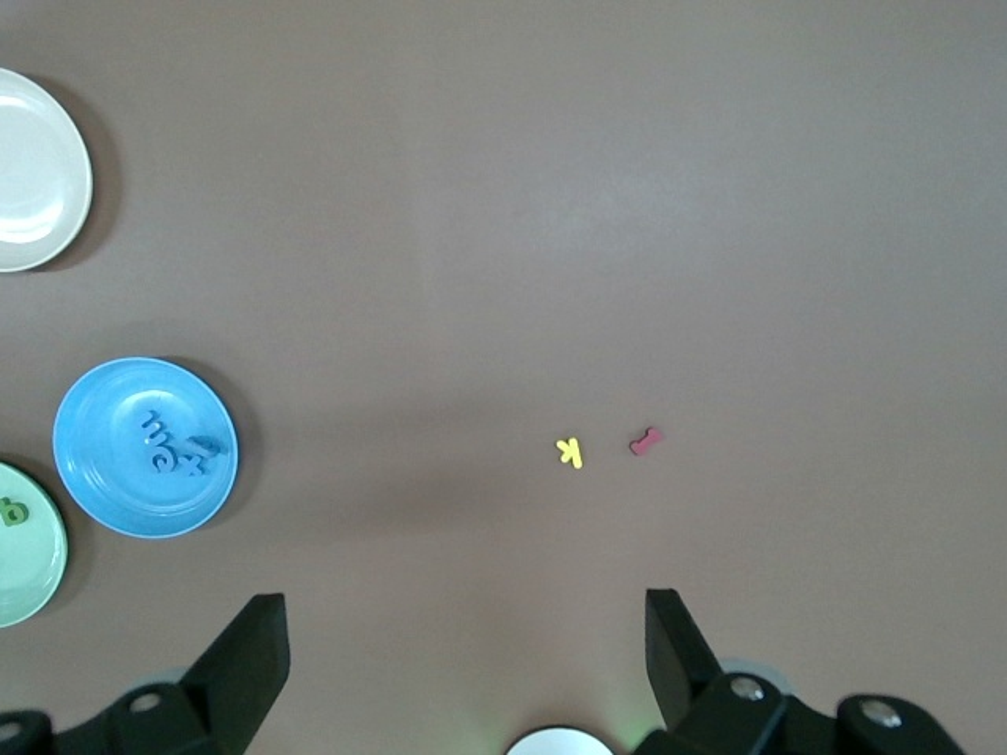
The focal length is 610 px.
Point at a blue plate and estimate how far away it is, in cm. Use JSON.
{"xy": [145, 439], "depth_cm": 66.0}
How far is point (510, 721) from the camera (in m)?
0.707
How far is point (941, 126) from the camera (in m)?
0.604
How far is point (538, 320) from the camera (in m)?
0.641
